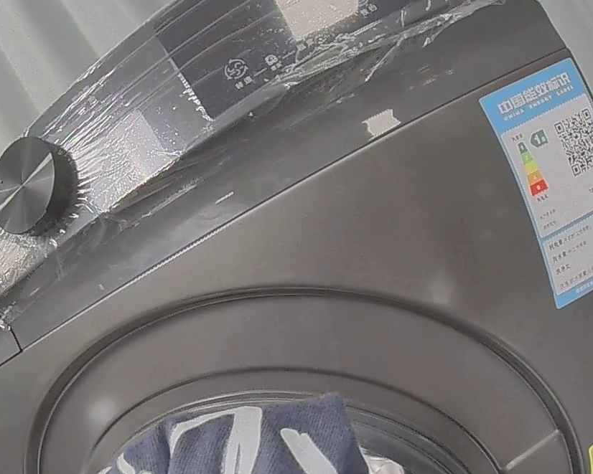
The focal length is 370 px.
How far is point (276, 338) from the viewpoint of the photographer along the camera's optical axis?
206mm

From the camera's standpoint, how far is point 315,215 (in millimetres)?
192

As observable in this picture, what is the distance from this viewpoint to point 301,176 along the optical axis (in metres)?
0.19

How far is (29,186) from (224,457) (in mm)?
191

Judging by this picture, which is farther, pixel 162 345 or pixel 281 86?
pixel 162 345

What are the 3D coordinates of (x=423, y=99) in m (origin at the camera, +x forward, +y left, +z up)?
(0.186, -0.063, 0.066)

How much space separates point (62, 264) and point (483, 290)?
23.3 cm

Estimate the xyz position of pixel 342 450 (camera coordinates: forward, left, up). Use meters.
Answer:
(0.079, -0.013, -0.047)

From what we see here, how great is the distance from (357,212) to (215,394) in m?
0.13

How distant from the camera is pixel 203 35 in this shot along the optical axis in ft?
0.62

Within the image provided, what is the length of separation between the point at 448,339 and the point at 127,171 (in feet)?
0.62

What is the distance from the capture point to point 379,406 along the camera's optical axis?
0.21 m

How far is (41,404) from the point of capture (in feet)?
0.68

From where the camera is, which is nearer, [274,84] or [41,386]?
[274,84]

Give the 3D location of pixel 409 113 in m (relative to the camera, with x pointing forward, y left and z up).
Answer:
(0.187, -0.055, 0.059)

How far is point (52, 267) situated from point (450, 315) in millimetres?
227

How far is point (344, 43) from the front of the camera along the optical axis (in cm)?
17.8

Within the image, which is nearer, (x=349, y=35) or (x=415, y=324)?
(x=349, y=35)

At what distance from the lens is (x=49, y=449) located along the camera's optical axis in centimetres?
21.9

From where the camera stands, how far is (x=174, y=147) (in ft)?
0.60

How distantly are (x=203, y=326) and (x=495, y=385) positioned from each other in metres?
0.17
